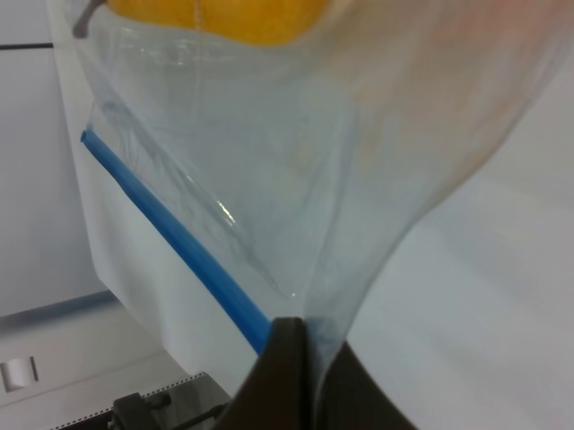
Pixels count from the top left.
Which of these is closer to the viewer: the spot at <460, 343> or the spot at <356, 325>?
the spot at <460, 343>
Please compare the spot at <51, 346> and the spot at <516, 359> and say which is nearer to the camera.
the spot at <516, 359>
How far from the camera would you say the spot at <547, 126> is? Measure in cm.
13.9 cm
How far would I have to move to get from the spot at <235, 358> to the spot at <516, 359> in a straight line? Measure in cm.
23.6 cm
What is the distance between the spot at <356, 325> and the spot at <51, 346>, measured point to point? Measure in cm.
119.7 cm
